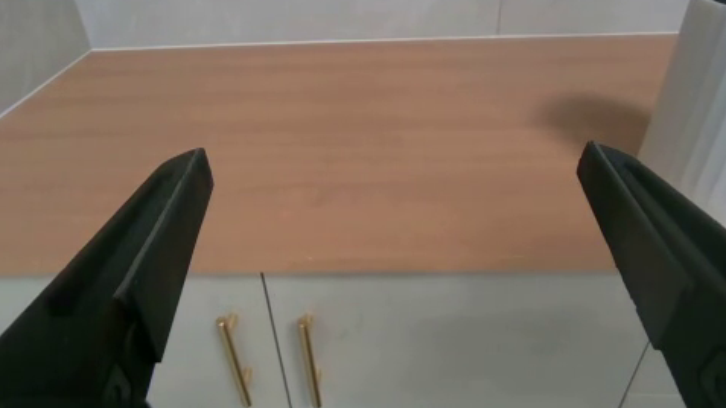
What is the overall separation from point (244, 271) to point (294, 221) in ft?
0.227

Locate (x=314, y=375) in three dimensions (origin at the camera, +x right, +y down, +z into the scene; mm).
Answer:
(-52, 182, 534)

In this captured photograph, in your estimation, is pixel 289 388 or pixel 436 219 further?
pixel 289 388

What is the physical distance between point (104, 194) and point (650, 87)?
0.749 meters

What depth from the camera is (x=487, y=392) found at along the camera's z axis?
1.954ft

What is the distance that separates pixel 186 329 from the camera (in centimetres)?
53.5

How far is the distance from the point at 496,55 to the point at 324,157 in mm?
441

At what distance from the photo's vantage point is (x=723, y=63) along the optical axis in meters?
0.390

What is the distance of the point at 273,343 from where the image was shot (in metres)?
0.545

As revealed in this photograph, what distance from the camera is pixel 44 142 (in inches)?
25.12

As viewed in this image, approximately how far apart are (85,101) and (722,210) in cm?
82.4

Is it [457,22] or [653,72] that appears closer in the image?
[653,72]

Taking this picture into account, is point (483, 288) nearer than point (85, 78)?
Yes

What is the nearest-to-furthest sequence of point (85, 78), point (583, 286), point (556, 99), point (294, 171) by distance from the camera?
point (583, 286) < point (294, 171) < point (556, 99) < point (85, 78)

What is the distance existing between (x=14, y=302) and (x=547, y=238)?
54.2 centimetres

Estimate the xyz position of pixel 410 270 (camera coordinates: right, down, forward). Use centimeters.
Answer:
(4.1, 5.8, 44.0)

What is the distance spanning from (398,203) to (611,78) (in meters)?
0.471

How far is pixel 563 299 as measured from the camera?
48.4 centimetres

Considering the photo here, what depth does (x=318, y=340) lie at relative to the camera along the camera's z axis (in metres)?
0.537

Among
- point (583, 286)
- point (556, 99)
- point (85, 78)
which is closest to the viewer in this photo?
point (583, 286)

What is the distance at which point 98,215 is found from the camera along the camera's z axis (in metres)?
0.502

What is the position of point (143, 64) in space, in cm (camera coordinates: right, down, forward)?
(-39.6, -25.1, 87.5)

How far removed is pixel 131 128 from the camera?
66.2 centimetres
